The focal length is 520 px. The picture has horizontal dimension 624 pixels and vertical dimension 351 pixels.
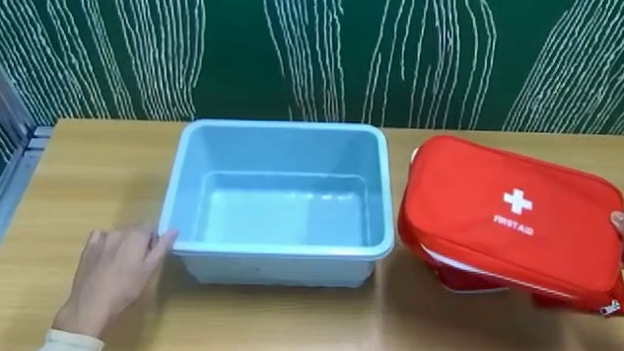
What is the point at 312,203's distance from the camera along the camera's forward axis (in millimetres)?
848

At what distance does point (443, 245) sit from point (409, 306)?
201 mm

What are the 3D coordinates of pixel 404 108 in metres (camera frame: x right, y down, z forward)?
(0.163, -0.119, 0.913)

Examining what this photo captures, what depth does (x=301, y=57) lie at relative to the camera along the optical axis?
825 millimetres

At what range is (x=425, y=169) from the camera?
605mm

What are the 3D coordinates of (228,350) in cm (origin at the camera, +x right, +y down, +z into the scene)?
(-11.0, 22.9, 69.5)

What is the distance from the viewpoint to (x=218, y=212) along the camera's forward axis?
82.2 centimetres

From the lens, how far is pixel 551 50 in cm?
80.4

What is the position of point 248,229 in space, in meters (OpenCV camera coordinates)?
(-0.098, 0.083, 0.807)

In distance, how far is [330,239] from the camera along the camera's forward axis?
80.1 cm

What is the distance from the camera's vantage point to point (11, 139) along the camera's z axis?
0.95 metres

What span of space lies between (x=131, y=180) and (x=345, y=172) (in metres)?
0.35

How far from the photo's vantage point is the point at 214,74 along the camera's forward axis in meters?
0.86

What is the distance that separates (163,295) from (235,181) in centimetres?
20.4

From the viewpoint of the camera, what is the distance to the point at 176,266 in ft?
2.52
